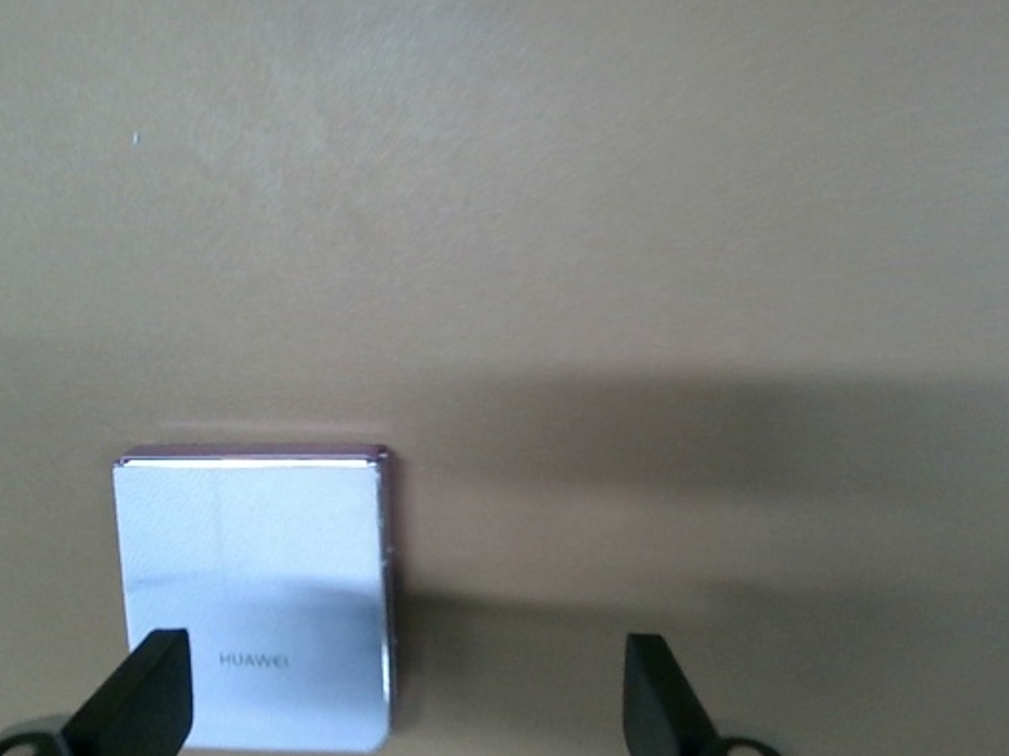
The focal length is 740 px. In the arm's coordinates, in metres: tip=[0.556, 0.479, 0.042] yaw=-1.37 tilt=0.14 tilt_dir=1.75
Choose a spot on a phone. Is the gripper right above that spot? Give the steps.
Phone: at (256, 598)
Going straight down, the gripper lands at: (448, 573)
Offset right in the image ~ -0.051 m
Offset up in the image ~ -0.003 m
Image right, in the arm's axes = (cos(yaw), sin(yaw)) = (cos(-1.37), sin(-1.37)) = (0.199, -0.980)
Image up, in the arm's axes = (-sin(yaw), cos(yaw)) = (0.980, 0.199)
Move = offset right * image right + offset up * image up = -0.051 * (0.199, -0.980) + (-0.003) * (0.980, 0.199) = (-0.013, 0.049) m
Goal = tip + move = (0.556, 0.479) + (-0.013, 0.049) = (0.543, 0.528) m
Distance to move = sqrt((-0.013)**2 + 0.049**2) = 0.051 m
Lined up (within 0.02 m)? 0.051 >= 0.02, so no
